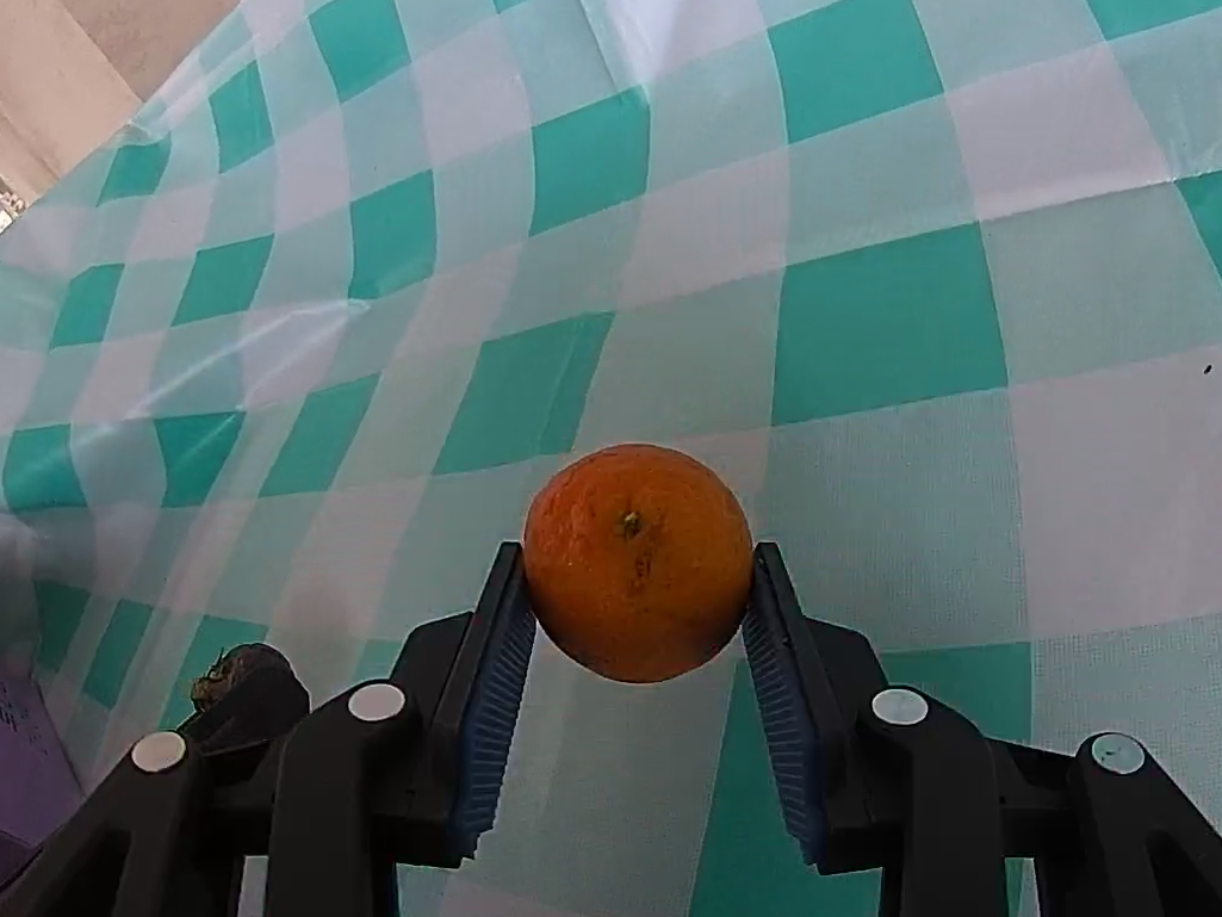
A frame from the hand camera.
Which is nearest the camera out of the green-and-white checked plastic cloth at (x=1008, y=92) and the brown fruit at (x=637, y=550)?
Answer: The brown fruit
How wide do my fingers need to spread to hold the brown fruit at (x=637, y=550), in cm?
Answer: 3.5 cm
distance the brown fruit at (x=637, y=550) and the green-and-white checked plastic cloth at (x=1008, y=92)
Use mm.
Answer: 183 mm
